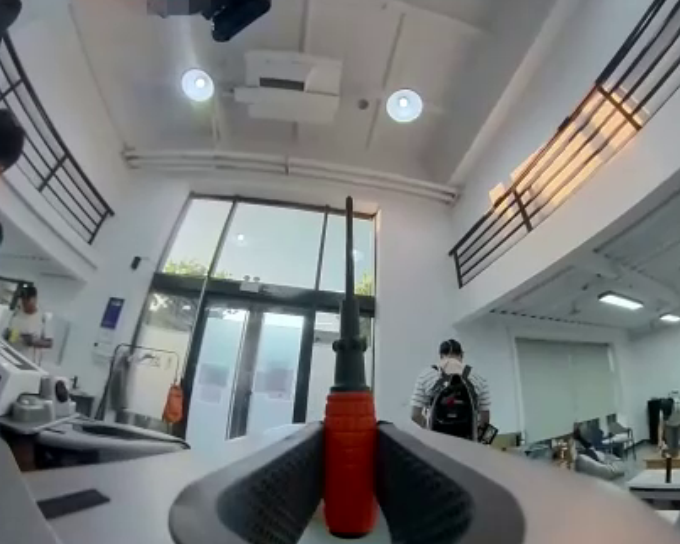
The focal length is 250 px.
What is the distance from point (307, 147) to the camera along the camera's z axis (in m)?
4.772

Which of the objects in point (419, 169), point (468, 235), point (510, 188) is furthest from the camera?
point (419, 169)

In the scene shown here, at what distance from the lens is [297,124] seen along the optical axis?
4506 millimetres

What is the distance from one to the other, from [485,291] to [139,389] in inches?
188.89

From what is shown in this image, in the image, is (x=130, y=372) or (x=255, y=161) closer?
(x=130, y=372)

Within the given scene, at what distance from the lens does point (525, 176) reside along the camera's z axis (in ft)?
8.335

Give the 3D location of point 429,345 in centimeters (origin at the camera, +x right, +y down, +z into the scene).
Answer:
(128.2, 104.6, 341.6)

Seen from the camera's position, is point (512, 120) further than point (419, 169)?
No

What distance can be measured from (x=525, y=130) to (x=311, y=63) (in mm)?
3086

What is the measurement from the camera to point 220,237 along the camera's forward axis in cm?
410.1

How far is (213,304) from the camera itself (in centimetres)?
356.4

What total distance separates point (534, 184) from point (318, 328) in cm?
337.9

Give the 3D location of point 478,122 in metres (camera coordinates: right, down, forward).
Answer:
(2.112, -2.375, 3.391)

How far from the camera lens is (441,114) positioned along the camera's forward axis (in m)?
4.080

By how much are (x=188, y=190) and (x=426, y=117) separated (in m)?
4.517

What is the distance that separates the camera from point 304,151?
4.716 m

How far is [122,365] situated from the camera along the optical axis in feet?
9.172
